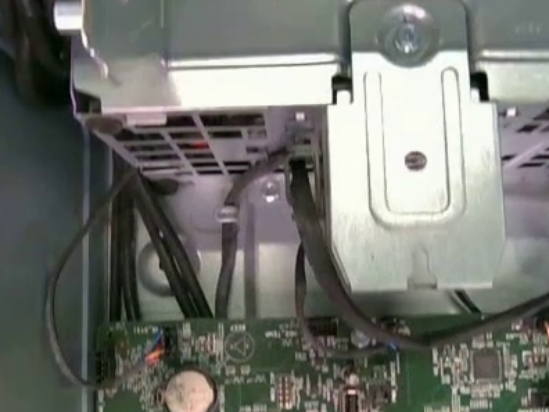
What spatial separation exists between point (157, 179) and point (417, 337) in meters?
0.130

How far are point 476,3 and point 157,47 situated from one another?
9.1 cm

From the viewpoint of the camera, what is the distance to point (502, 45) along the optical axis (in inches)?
6.24

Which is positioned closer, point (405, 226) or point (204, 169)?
point (405, 226)

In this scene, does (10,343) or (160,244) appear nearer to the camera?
(10,343)

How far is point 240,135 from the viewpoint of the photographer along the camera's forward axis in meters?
0.190

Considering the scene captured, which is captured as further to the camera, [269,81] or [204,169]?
[204,169]

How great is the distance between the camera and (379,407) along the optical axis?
0.721 feet

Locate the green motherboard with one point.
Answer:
[431,397]

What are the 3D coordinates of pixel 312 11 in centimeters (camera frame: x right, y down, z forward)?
(1.1, -5.6, 16.3)

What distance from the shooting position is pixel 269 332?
22.7 centimetres

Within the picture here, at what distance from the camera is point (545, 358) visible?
221mm

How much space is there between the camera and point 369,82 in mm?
159

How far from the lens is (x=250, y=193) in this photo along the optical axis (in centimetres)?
25.0

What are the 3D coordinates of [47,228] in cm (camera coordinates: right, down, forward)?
(-8.1, 0.8, 19.7)

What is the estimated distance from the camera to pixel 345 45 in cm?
16.2

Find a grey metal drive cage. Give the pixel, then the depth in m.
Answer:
(404, 119), 0.156 m

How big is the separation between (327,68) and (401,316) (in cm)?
11.5
